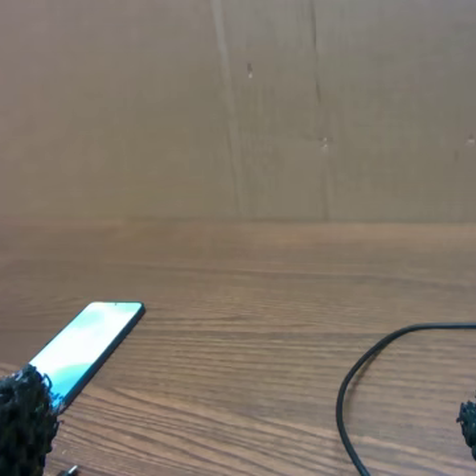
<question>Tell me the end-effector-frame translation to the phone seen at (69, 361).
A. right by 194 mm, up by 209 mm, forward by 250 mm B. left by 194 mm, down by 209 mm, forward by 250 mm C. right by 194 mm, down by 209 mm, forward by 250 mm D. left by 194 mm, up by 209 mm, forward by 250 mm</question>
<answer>B.</answer>
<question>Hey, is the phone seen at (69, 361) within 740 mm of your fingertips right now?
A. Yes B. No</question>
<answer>A.</answer>
